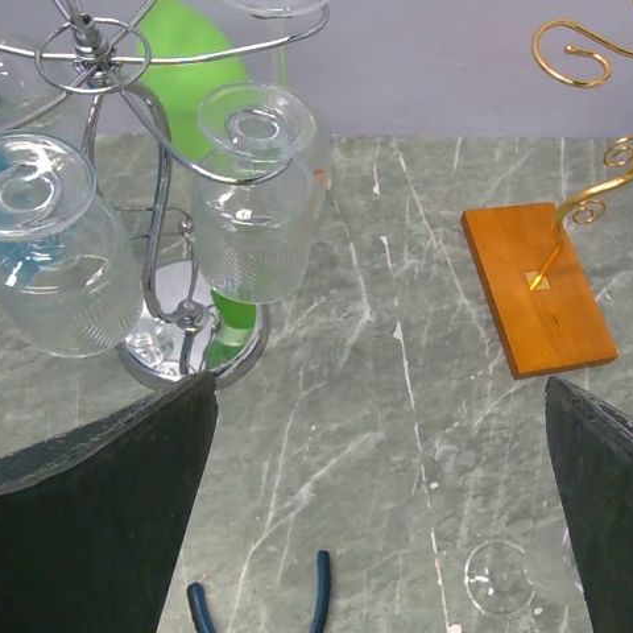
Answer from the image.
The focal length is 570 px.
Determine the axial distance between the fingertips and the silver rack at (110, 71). approximately 206 mm
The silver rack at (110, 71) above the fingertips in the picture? yes
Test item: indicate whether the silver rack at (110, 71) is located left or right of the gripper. left
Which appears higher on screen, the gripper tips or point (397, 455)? the gripper tips
